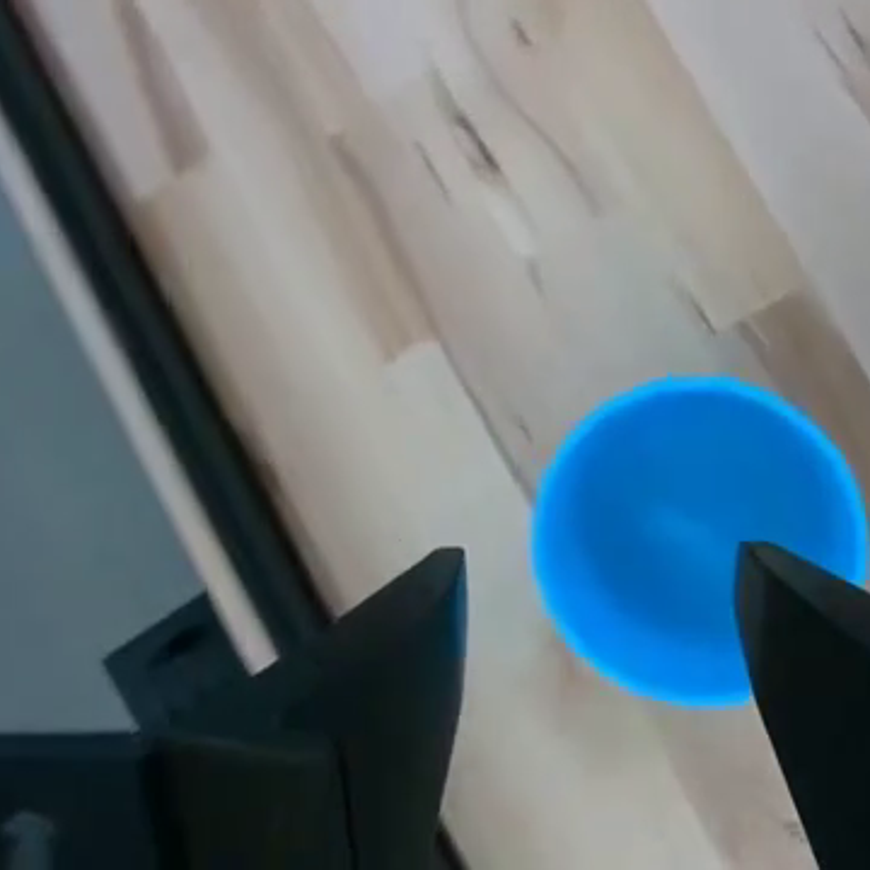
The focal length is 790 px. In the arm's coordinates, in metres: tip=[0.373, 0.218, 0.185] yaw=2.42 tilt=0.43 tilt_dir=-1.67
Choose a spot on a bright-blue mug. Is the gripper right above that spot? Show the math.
Bright-blue mug: pixel (697, 470)
Where the gripper would land: (687, 495)
Offset right in the image ~ 0.003 m
Offset up in the image ~ 0.010 m
Image right, in the arm's axes = (cos(yaw), sin(yaw)) = (cos(2.42), sin(2.42)) = (-0.751, 0.661)
Image up, in the arm's axes = (-sin(yaw), cos(yaw)) = (-0.661, -0.751)
Move = offset right * image right + offset up * image up = 0.003 * (-0.751, 0.661) + 0.010 * (-0.661, -0.751) = (-0.009, -0.006) m
Goal = tip + move = (0.373, 0.218) + (-0.009, -0.006) = (0.364, 0.212) m
Length of the move = sqrt((-0.009)**2 + (-0.006)**2) = 0.011 m
Lined up (within 0.02 m)? 0.011 < 0.02, so yes
